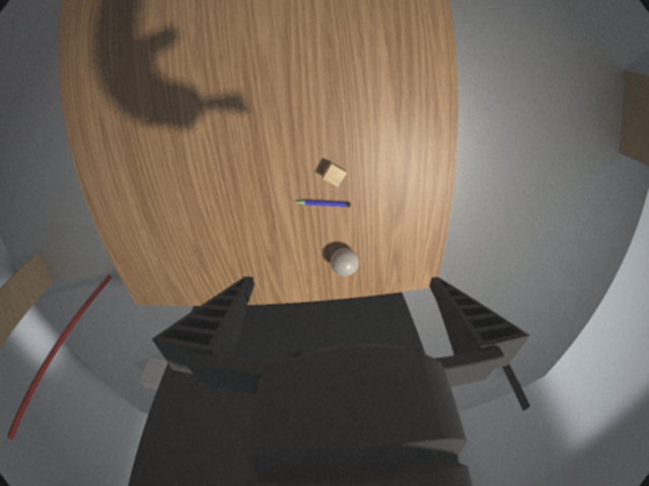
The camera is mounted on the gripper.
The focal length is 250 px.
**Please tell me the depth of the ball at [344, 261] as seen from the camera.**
466mm.

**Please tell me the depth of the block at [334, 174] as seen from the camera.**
401mm.

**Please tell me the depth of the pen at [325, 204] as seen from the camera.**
449mm.

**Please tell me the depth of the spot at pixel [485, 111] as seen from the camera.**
1021mm.

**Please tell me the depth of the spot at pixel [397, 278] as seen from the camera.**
559mm.

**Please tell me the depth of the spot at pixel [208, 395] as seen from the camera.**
604mm.

